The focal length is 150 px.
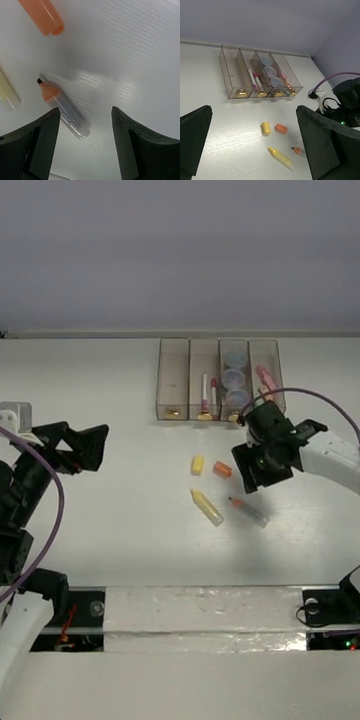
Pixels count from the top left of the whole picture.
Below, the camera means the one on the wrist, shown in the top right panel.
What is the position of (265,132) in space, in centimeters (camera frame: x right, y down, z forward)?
(-1.5, 14.0, 47.7)

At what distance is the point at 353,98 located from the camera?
0.356 metres

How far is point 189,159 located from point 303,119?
0.315 ft

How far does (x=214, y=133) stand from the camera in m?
0.409

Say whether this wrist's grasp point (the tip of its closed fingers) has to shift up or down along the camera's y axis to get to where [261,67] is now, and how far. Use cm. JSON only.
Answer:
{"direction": "up", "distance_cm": 11.6}

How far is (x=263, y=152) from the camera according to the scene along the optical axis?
44.3cm

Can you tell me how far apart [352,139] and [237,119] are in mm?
436

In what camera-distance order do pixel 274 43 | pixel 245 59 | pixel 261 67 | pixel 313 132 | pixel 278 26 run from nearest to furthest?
pixel 313 132, pixel 261 67, pixel 245 59, pixel 278 26, pixel 274 43

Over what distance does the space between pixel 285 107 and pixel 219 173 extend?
1.132ft

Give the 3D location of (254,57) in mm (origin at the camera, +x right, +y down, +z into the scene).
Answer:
(-70, -150, 672)

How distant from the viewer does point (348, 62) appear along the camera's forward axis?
86.7 cm

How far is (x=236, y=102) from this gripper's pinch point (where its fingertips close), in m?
0.378

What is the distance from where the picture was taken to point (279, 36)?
2.649 ft

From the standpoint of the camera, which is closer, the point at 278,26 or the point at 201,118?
the point at 201,118

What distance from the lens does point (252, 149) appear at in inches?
17.03

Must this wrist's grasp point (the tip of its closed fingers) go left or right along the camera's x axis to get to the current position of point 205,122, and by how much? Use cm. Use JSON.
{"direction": "left", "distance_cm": 4.3}

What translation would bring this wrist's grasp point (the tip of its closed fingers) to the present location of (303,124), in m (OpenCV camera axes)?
(0.046, 0.012, -0.019)

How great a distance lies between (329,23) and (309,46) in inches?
6.50

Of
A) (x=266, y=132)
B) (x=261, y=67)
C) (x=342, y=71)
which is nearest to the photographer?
(x=266, y=132)

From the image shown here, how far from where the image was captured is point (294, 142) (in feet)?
1.703

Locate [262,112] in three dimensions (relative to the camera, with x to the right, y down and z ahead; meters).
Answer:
(-0.030, 0.083, 0.535)

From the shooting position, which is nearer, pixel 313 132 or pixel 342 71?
pixel 313 132

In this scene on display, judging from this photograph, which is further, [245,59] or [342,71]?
[342,71]

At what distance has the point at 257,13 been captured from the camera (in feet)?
2.132

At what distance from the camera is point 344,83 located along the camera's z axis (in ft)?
1.255

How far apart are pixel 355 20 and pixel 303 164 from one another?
0.798 m

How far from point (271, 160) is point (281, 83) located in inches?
11.62
